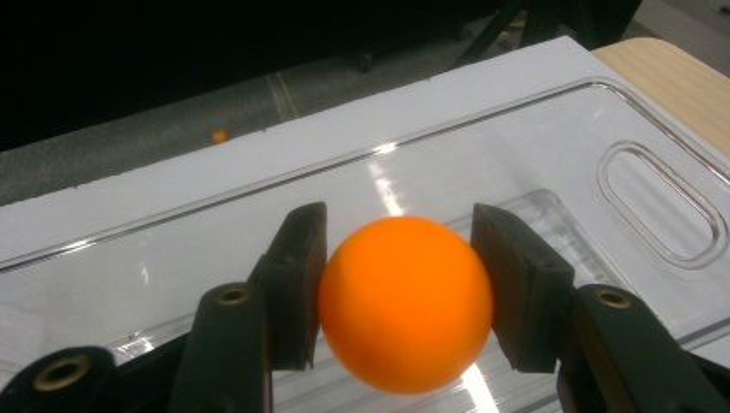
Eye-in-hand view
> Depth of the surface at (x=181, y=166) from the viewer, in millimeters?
243 millimeters.
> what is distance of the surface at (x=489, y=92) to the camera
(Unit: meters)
0.266 meters.
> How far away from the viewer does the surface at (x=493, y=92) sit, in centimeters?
26.6 centimeters.
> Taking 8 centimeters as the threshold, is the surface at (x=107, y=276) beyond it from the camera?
Yes.
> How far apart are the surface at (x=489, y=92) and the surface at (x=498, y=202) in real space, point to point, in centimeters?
9.9 centimeters.
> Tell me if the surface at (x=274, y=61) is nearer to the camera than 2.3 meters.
Yes.
